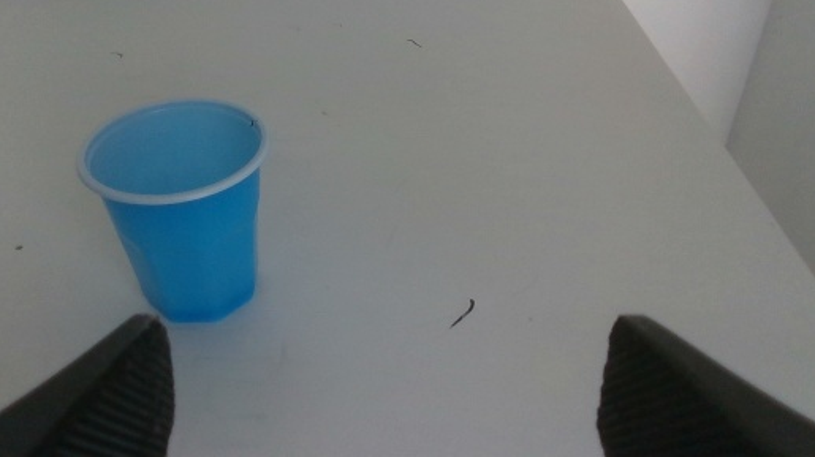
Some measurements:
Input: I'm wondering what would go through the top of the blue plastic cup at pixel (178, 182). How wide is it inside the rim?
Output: 2.5 in.
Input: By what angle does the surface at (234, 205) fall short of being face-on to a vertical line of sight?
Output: 81 deg.
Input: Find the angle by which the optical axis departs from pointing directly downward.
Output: 50 deg.
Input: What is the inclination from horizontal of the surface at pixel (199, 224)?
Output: 81 deg.
